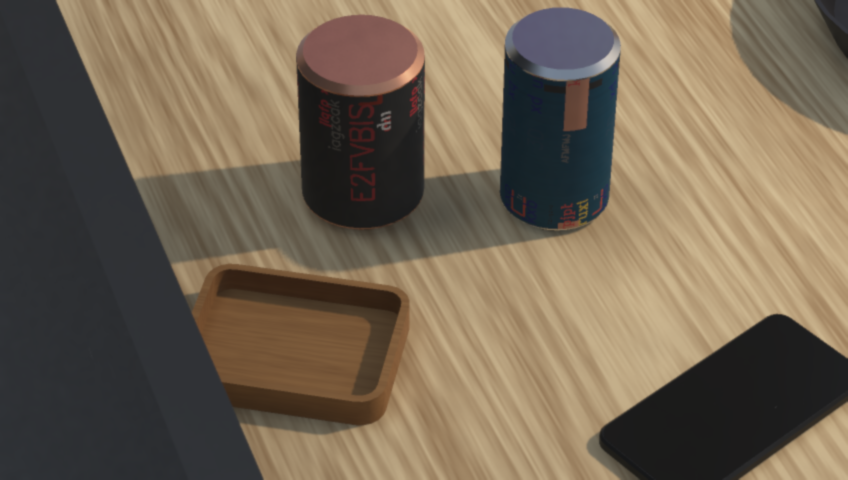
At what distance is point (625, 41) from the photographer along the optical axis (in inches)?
59.36

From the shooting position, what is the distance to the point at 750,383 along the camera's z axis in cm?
126.9

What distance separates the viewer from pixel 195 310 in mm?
1294

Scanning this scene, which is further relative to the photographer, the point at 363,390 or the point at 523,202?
the point at 523,202

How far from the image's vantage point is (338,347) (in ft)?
4.250

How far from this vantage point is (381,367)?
4.213ft

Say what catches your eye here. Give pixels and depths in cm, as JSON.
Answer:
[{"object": "tray", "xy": [303, 341], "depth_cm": 129.9}]

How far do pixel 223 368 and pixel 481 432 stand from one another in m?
0.150

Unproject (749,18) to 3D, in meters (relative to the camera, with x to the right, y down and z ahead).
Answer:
(0.216, -0.147, 1.526)

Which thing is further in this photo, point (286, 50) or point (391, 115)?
point (286, 50)

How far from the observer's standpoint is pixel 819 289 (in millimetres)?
1336

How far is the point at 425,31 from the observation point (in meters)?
1.515

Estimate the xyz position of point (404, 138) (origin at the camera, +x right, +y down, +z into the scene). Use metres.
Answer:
(-0.011, -0.059, 1.332)

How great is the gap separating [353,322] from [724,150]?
0.274 m

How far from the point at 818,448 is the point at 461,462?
0.193 metres

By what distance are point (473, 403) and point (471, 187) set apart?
0.591ft

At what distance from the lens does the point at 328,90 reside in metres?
1.301
